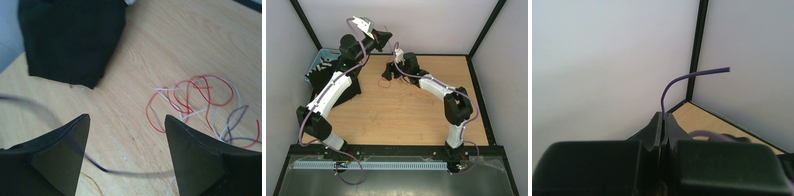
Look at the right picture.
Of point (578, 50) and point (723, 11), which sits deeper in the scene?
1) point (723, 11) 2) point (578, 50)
1
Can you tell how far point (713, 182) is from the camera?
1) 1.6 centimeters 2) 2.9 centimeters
2
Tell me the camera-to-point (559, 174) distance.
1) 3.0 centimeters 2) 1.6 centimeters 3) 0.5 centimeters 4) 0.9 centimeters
1
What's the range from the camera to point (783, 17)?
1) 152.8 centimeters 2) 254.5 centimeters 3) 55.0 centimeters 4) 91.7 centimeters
3
